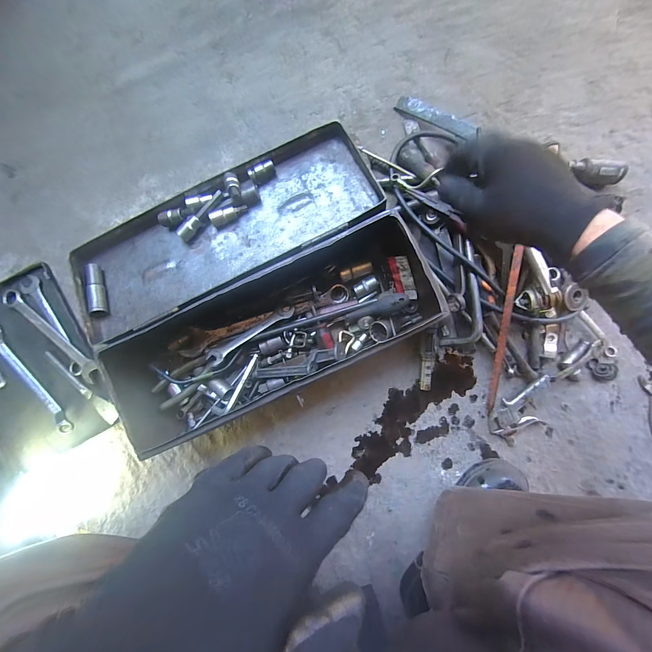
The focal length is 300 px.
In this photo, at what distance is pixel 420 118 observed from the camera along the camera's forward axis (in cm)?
52.1

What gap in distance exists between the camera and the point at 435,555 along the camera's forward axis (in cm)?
41.0

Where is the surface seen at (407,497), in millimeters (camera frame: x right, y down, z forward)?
(141, 295, 511)

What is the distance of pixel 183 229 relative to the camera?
41.9 cm

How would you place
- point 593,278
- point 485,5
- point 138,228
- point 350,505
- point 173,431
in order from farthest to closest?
point 485,5 → point 173,431 → point 138,228 → point 593,278 → point 350,505

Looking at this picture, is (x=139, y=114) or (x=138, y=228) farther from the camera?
(x=139, y=114)

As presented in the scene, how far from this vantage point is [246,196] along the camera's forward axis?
42.3 centimetres

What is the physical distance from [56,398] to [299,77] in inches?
28.93

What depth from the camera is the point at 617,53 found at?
20.86 inches

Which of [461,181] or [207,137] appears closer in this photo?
[461,181]

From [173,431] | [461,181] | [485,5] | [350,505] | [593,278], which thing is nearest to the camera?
[350,505]

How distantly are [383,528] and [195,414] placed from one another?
38.2cm

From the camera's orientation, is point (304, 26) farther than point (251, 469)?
Yes

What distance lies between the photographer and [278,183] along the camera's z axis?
44.3cm

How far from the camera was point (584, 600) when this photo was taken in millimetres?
168

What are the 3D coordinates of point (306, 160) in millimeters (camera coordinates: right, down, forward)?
(-29, -248, 444)

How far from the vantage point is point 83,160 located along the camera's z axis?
551mm

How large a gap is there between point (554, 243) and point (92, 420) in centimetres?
73.2

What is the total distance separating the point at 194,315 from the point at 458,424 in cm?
48.3

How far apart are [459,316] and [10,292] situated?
792 millimetres

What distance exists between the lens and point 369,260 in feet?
1.595

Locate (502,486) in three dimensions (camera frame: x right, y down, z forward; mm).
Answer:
(272, 246, 457)

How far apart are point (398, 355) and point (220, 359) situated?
0.296 m
